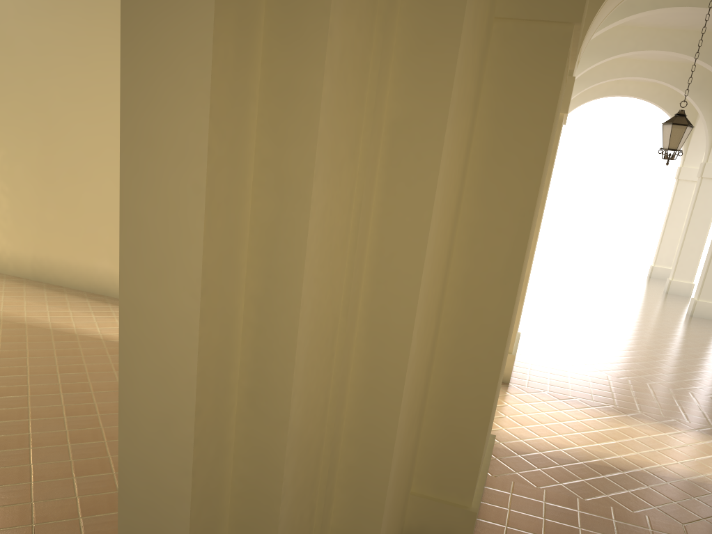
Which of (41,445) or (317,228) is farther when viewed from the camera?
(41,445)

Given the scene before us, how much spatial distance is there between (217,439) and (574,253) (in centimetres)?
2823

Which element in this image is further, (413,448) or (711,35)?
(711,35)

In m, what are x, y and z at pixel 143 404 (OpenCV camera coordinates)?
(-0.85, 0.54, 2.38)

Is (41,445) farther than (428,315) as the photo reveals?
Yes

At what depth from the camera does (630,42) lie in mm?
15843

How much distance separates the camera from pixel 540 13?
147 inches

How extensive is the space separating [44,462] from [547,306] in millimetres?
12143

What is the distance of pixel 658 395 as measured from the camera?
8.80 m

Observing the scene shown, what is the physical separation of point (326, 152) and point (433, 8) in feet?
3.15

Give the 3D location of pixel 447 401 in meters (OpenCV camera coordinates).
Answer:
(0.64, 0.93, 4.18)

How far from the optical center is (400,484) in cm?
377

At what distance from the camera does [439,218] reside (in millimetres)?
3282

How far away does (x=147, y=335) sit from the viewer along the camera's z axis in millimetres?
2327

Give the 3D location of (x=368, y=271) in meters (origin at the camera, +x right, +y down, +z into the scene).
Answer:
(0.07, 0.02, 3.20)

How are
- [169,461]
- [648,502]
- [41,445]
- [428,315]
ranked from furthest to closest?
[648,502]
[41,445]
[428,315]
[169,461]

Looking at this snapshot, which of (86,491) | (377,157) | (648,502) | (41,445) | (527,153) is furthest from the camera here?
(648,502)

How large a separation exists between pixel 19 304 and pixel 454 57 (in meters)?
8.54

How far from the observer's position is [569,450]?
6.46 metres

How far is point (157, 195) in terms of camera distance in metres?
2.23

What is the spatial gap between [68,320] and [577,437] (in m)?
7.10

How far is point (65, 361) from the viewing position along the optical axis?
7187 mm

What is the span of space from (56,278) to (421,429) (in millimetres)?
8669
